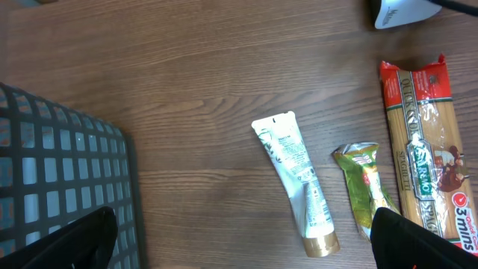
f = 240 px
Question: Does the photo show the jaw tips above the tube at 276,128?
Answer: No

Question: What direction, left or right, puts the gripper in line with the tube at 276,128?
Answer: Right

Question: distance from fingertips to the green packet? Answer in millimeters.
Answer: ~274 mm

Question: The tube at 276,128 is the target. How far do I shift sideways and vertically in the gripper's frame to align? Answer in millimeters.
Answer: 57 mm right; 83 mm down

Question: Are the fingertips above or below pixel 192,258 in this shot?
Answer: Above

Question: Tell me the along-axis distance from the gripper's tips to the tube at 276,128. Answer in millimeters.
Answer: ~270 mm

